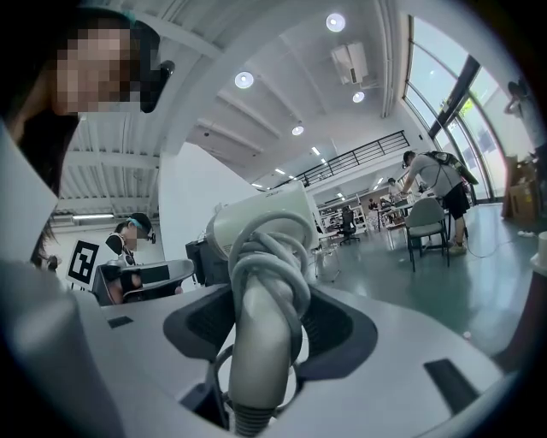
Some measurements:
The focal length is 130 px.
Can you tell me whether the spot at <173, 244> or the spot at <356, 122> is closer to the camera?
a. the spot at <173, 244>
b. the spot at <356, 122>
a
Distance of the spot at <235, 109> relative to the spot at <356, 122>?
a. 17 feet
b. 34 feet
a
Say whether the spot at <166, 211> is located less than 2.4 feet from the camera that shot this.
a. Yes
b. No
b
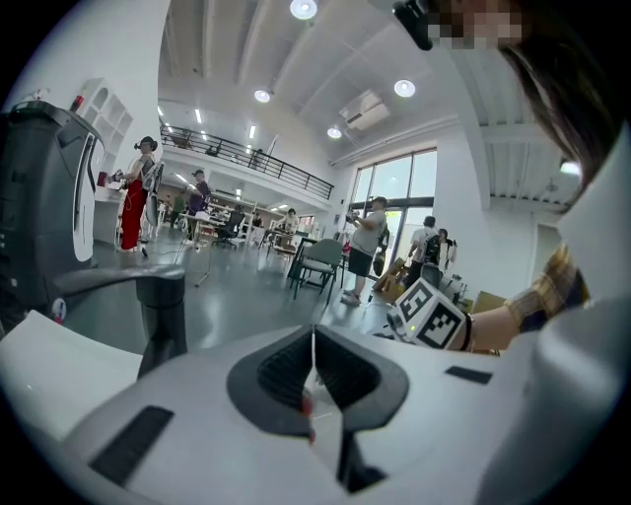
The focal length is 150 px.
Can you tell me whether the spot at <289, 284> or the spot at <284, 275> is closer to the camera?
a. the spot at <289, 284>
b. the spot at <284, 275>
a
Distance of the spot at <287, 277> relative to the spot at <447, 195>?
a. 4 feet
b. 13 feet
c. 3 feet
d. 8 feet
b
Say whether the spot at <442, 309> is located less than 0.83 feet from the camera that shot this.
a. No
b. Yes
b
